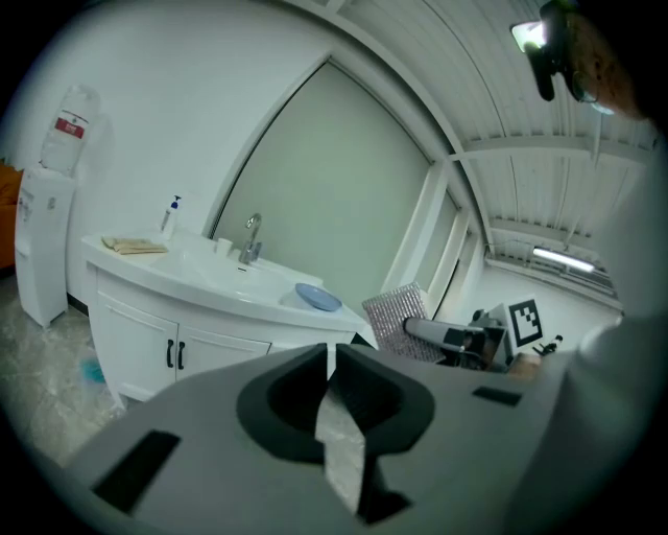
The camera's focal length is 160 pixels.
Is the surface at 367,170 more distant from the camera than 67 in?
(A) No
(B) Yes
(A)
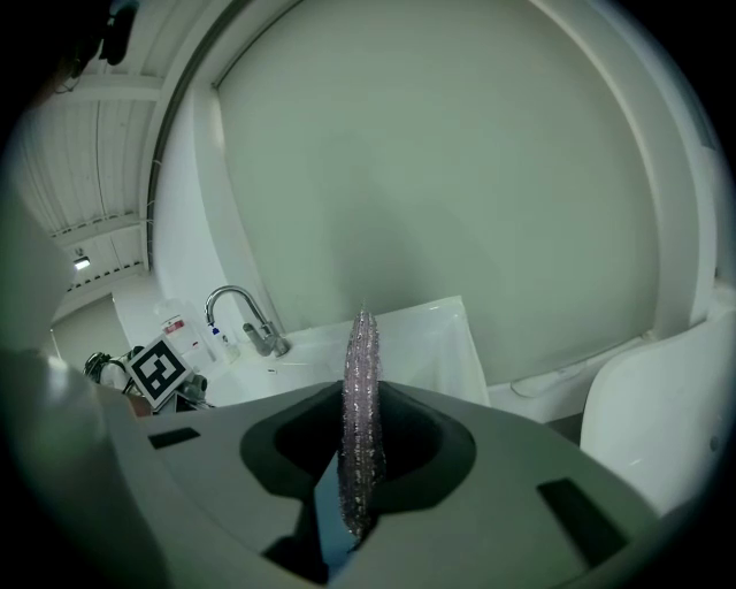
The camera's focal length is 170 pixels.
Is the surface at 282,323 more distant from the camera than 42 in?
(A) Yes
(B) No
(B)
